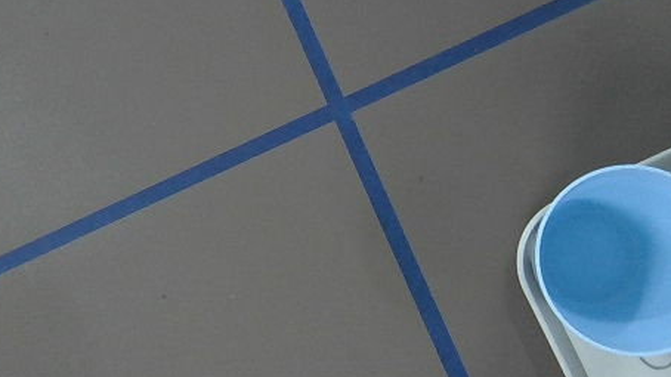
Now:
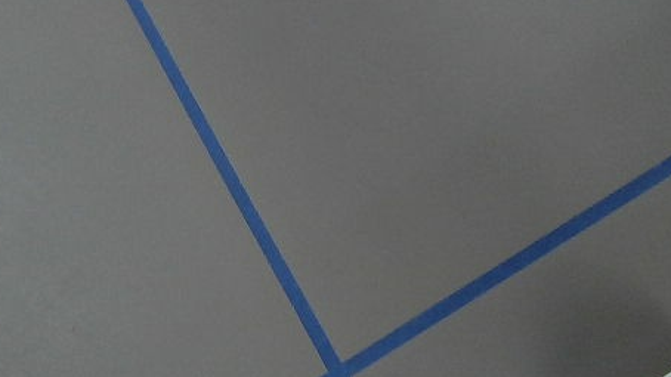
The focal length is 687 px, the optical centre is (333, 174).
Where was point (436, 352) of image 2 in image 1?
[450, 95]
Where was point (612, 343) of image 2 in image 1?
[644, 102]
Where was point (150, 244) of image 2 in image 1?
out of view
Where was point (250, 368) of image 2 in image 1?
[242, 94]
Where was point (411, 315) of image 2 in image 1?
[428, 54]
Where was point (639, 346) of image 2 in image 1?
out of view
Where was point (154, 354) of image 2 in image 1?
[137, 69]
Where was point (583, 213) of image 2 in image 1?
out of view
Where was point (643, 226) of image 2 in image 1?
out of view
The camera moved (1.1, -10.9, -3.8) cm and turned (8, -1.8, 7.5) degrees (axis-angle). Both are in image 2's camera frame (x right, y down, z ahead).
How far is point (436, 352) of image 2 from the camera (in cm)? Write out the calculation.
Match in image 1: (450, 95)
Lens distortion: small
Corrected for the turn = (450, 95) rotated by (-8, 1.8, -7.5) degrees = (466, 175)
Disparity in y = 175 - 352 = -177 px
Pixels from centre = 175 - 174 = 1 px
Depth = (focal length * move down - pixels from centre * move ahead) / disparity = (687 * (-10.9) - 1 * (-3.8)) / (-177) = (-7488.3 - (-3.8)) / (-177) = -7484.5 / (-177) = 42.3 cm
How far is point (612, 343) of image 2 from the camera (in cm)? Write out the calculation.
Match in image 1: (644, 102)
Lens distortion: small
Corrected for the turn = (644, 102) rotated by (-8, 1.8, -7.5) degrees = (661, 156)
Disparity in y = 156 - 343 = -187 px
Pixels from centre = 156 - 174 = -18 px
Depth = (focal length * move down - pixels from centre * move ahead) / disparity = (687 * (-10.9) - (-18) * (-3.8)) / (-187) = (-7488.3 - 68.4) / (-187) = -7556.7 / (-187) = 40.4 cm
